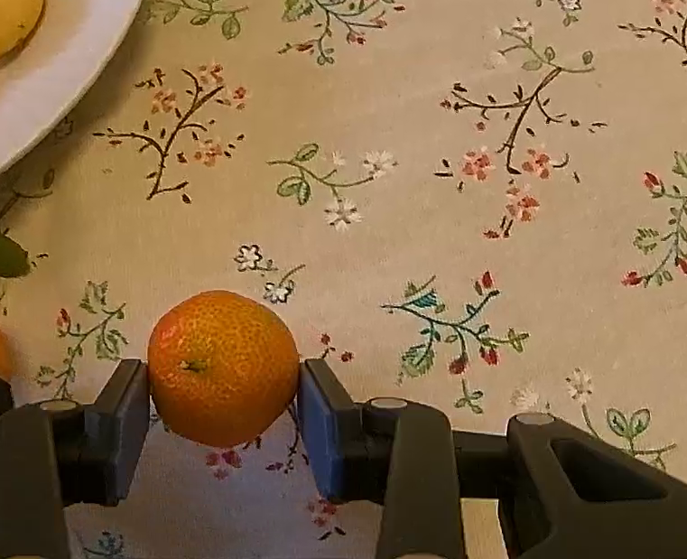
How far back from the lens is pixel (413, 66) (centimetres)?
The camera sees pixel (413, 66) at a depth of 22.8 centimetres.

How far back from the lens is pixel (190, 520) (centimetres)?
The camera sees pixel (190, 520) at a depth of 18.1 centimetres.

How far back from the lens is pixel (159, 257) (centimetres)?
The camera sees pixel (159, 257) at a depth of 21.0 centimetres.

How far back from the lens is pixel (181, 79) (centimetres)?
The camera sees pixel (181, 79) at a depth of 23.2 centimetres.

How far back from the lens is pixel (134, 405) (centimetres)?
The camera sees pixel (134, 405) at a depth of 11.6 centimetres.

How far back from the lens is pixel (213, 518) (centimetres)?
The camera sees pixel (213, 518) at a depth of 18.1 centimetres.

